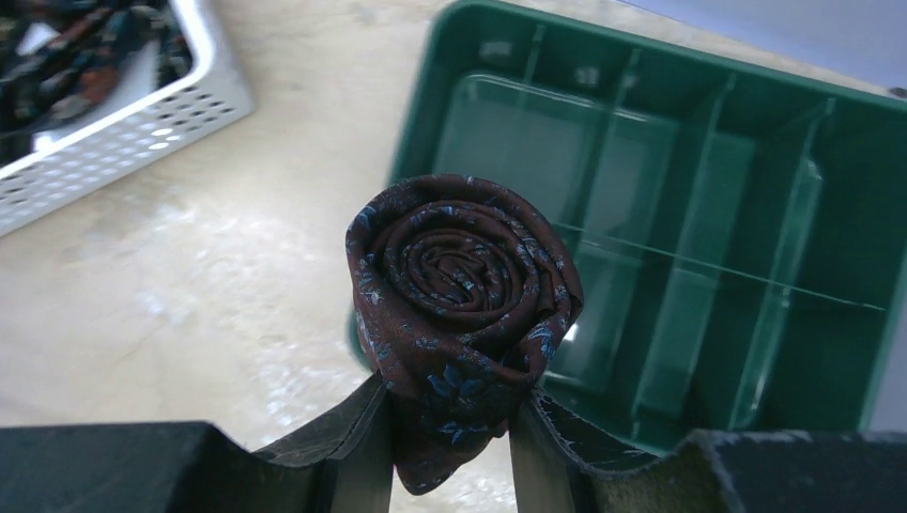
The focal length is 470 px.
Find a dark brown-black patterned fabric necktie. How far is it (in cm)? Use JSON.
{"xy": [467, 289], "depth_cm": 13.1}
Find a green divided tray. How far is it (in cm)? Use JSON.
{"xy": [694, 357], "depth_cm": 34.8}
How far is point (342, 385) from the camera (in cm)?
36.4
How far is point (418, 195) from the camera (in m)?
0.147
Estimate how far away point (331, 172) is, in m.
0.364
